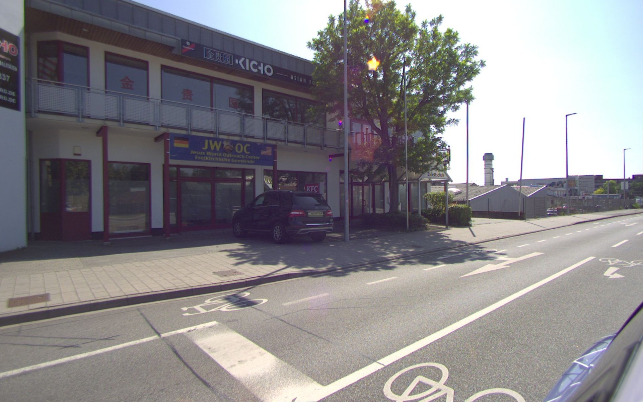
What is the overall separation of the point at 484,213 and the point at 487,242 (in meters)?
15.6

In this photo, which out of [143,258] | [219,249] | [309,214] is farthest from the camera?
[309,214]

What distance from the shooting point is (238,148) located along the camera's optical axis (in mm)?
14104

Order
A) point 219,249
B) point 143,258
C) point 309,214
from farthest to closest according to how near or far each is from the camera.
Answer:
point 309,214, point 219,249, point 143,258

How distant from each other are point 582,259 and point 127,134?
49.8 ft

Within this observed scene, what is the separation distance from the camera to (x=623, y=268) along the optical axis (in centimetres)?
722

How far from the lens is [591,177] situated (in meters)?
41.6

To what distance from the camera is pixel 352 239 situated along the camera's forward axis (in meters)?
12.7

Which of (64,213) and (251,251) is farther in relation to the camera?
(64,213)

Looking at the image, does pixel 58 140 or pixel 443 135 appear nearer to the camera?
pixel 58 140

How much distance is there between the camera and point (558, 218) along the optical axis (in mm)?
25097

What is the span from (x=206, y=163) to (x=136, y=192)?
3.04 meters

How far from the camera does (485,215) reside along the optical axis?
26.6 metres

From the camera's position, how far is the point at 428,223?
18.5 meters

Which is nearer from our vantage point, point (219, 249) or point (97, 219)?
point (219, 249)

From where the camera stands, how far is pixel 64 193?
38.4 ft

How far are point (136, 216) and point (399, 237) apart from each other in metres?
10.5

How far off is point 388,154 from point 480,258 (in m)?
8.80

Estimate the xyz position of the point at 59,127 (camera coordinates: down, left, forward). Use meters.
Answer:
(-2.27, 8.69, 11.23)

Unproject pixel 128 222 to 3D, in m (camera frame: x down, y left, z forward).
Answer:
(0.95, 7.39, 13.02)

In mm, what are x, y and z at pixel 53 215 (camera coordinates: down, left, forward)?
(613, 9231, 11644)

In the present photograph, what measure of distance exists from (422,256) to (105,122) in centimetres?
1095

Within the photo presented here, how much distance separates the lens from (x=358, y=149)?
728 inches
